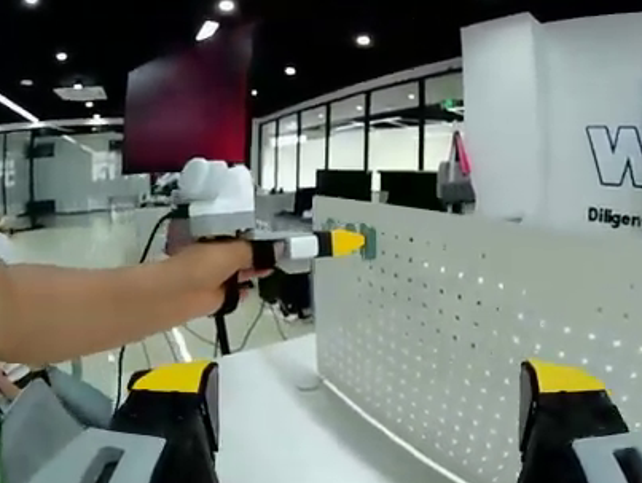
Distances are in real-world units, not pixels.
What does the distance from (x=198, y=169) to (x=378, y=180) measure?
399.5cm

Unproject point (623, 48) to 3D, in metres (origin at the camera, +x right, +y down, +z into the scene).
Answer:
(2.197, -1.398, 1.399)

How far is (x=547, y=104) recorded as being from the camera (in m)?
2.043

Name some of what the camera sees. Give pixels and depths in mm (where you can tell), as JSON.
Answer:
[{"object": "green hook", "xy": [370, 239]}, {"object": "plate", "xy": [571, 325], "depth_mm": 230}]

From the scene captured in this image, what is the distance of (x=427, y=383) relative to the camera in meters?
0.397

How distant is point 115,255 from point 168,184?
1387mm

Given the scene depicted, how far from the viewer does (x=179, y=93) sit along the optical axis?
78.9 cm

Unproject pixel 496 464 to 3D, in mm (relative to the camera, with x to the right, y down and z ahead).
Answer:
(198, 281, 303)

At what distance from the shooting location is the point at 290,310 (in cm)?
281.8

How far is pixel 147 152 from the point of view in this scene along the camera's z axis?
0.895 meters

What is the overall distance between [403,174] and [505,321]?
3.524m

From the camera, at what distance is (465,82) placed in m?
2.475

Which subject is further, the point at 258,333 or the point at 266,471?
the point at 258,333

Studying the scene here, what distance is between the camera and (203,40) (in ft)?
2.379

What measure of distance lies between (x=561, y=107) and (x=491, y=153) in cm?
72.9

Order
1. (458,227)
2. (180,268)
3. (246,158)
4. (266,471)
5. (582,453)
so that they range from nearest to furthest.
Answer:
(582,453) → (180,268) → (458,227) → (266,471) → (246,158)

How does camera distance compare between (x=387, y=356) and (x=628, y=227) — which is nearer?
(x=387, y=356)

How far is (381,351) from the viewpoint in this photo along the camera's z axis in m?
0.473
